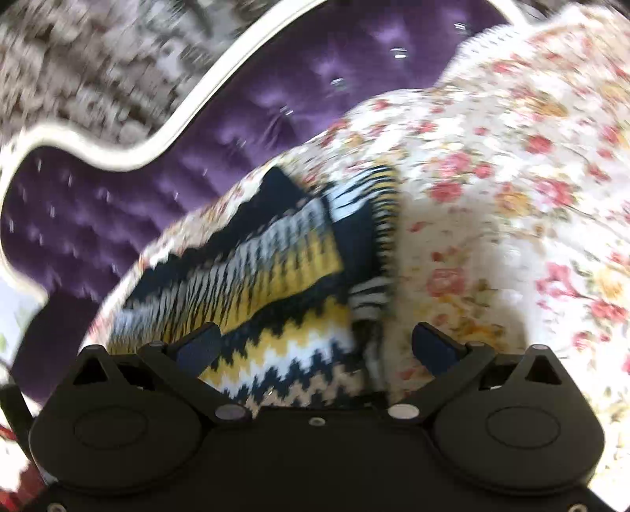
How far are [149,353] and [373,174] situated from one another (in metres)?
0.184

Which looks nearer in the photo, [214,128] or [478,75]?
[478,75]

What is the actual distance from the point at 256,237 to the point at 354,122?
0.185 meters

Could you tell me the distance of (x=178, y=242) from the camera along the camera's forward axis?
1.418 ft

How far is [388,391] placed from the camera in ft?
0.421

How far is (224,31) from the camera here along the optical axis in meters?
0.320

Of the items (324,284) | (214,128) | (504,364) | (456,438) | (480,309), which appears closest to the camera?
(456,438)

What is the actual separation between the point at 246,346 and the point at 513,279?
158mm

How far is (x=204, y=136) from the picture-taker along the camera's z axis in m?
0.419

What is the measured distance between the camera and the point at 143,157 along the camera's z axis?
0.481 m

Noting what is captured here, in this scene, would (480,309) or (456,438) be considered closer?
(456,438)

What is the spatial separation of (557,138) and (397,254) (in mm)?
150

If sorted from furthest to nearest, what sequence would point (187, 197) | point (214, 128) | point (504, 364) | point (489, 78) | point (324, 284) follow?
point (187, 197) > point (214, 128) > point (489, 78) > point (324, 284) > point (504, 364)

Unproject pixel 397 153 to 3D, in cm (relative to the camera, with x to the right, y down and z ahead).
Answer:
(6.9, -9.2, 24.1)

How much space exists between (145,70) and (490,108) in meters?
0.505

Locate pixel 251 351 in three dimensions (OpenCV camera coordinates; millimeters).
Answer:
(-42, 58, 173)

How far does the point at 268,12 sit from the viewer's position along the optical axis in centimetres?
29.2

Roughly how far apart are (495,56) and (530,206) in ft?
0.829

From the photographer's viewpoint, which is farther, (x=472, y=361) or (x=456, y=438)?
(x=472, y=361)

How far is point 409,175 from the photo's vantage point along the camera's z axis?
0.214 metres

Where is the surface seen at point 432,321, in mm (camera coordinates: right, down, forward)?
(57, 31, 138)

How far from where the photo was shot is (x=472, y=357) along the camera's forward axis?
7.6 cm

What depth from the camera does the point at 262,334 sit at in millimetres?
172
